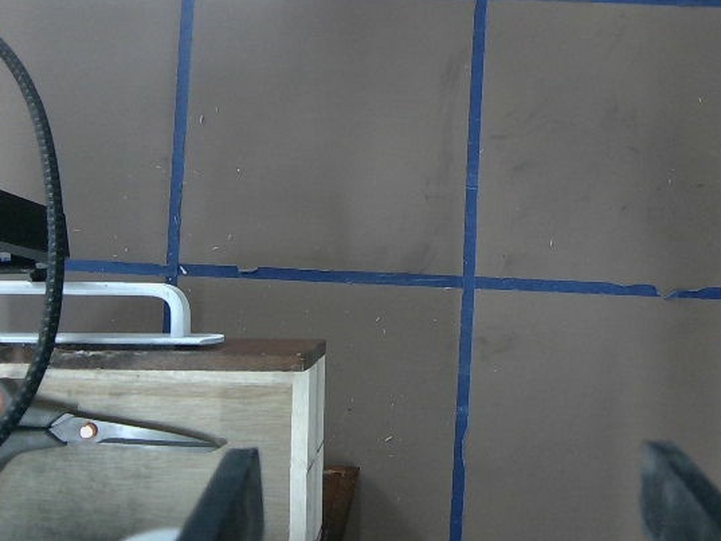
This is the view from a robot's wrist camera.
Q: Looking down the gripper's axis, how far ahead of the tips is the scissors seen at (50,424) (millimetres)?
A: Around 201 mm forward.
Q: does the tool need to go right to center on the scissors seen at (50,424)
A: no
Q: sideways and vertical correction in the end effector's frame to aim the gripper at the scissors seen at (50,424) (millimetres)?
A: It's 222 mm left and 76 mm down.
